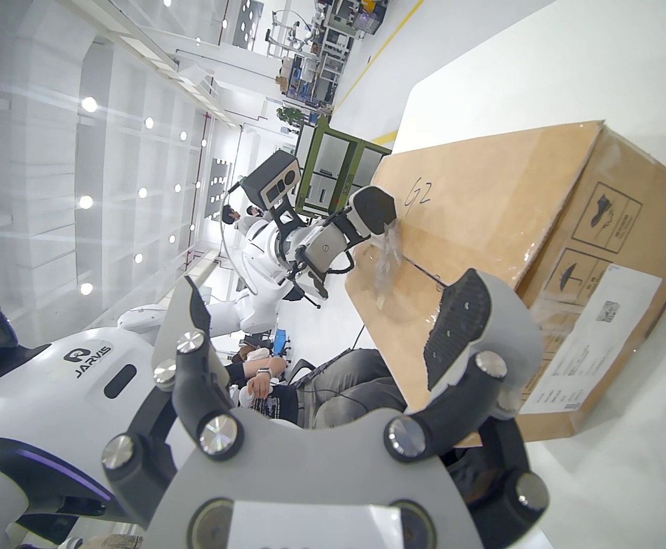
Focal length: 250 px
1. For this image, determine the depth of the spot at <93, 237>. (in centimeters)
It's roughly 406.9 centimeters from the lens.
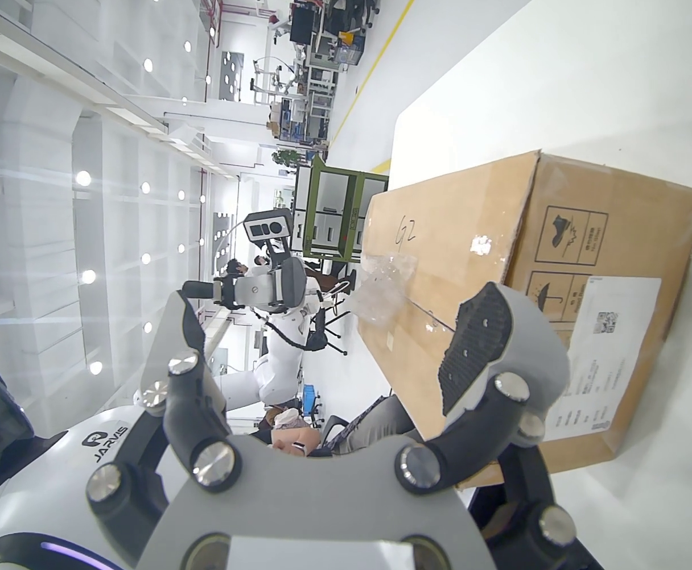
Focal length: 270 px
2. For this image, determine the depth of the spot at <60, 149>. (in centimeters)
It's roughly 330.9 centimeters from the lens.
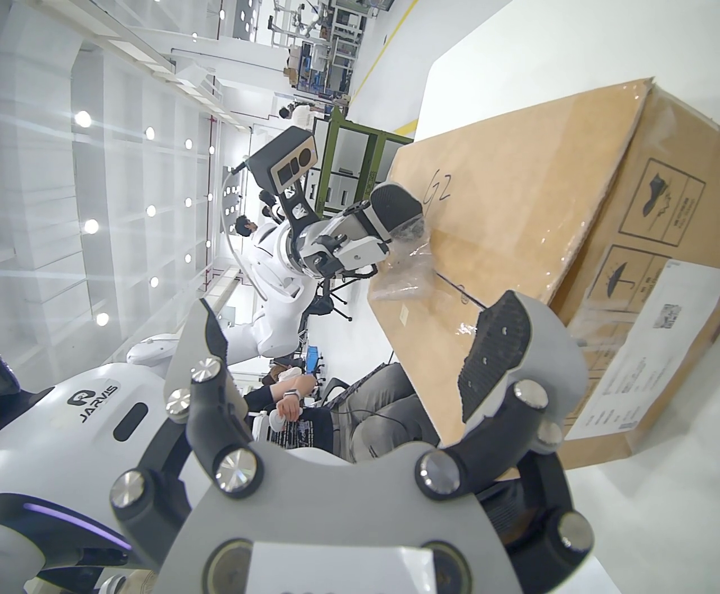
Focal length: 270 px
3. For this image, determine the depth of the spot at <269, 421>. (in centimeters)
It's roughly 97.1 centimeters from the lens.
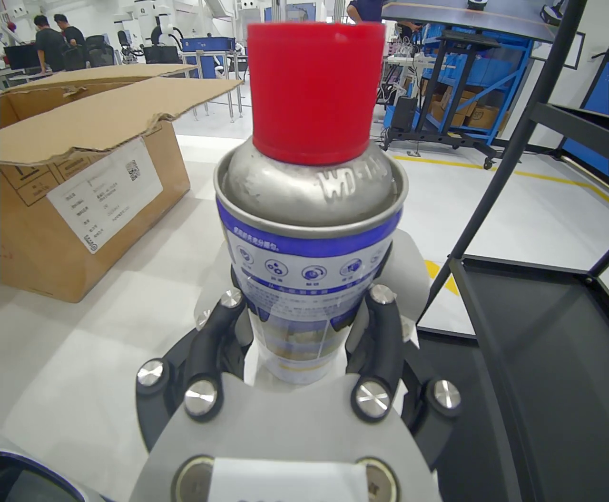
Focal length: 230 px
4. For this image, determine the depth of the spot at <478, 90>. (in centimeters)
It's roughly 224.6 centimeters from the lens.
